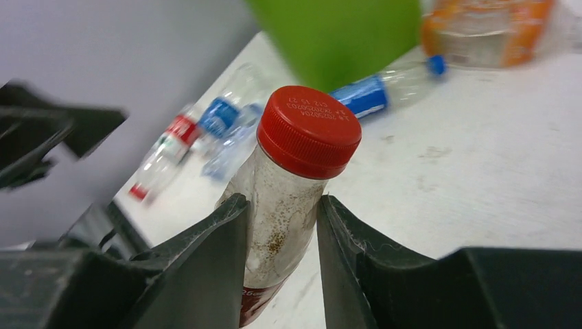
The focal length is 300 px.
Query: If the gripper always grabs whichever remaining object is closest to the camera, would it grab the red cap @ <309, 129> later than the dark red label @ <182, 128>?
A. no B. yes
Result: A.
Query: Would the red cap @ <309, 129> take up more of the picture if it were relocated to the dark red label @ <182, 128>'s position?
A. no B. yes
Result: A.
Query: If someone meant to list the dark red label @ <182, 128> and the bottle @ <392, 88> from left to right but mistakenly went right to left, which would they name first, the bottle @ <392, 88> or the dark red label @ <182, 128>?
A. the dark red label B. the bottle
Result: B.
Query: To keep a tool well away from the dark red label @ <182, 128>, on which side of the blue label @ <362, 95> should it wait, right or left in the image?
A. left B. right
Result: B.
